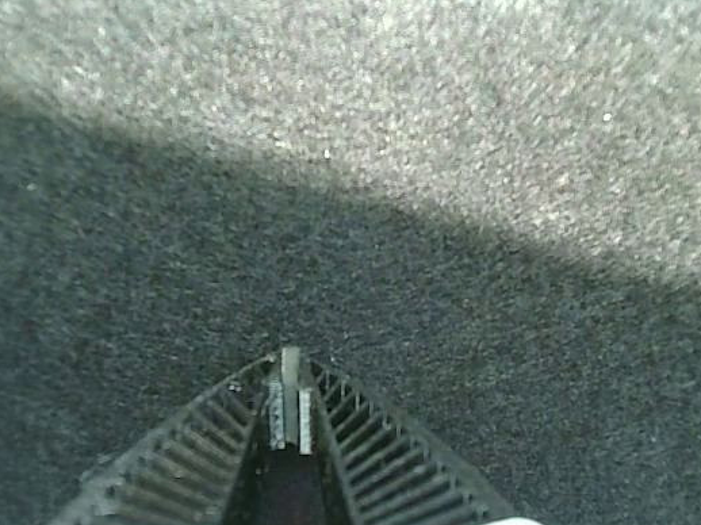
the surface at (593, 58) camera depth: 143 mm.
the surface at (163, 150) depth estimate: 136 mm.
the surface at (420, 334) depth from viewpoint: 143 mm.
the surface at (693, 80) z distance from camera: 146 mm.
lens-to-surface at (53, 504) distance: 136 mm.
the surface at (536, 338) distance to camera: 145 mm.
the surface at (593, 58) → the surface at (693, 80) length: 25 mm.
